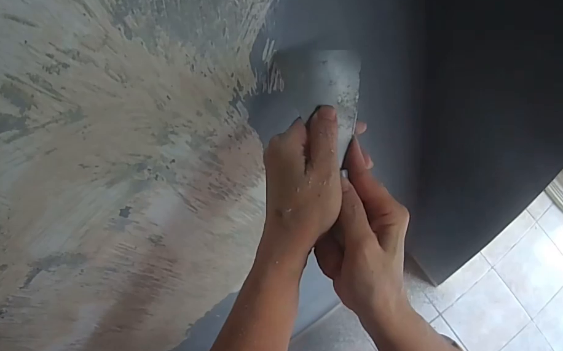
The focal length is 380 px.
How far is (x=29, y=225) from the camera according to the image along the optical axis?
235 mm

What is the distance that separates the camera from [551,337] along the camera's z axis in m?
1.188

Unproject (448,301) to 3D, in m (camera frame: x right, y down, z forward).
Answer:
(0.697, 0.509, 1.384)

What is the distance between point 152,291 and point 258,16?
34.7 centimetres

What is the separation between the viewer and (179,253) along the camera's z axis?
0.411 metres

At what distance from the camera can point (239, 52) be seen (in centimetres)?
25.4

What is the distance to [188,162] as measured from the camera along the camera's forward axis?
1.006 ft

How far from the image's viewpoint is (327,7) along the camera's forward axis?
0.268 meters

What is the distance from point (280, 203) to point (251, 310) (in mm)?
86

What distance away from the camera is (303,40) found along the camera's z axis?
0.281 meters

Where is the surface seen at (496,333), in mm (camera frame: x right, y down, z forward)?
(906, 637, 1285)

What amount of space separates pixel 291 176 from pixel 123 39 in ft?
0.464

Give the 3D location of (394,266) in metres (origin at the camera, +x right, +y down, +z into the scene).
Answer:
(0.082, 0.064, 0.257)

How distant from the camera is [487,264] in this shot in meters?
1.388

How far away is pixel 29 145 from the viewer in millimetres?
196
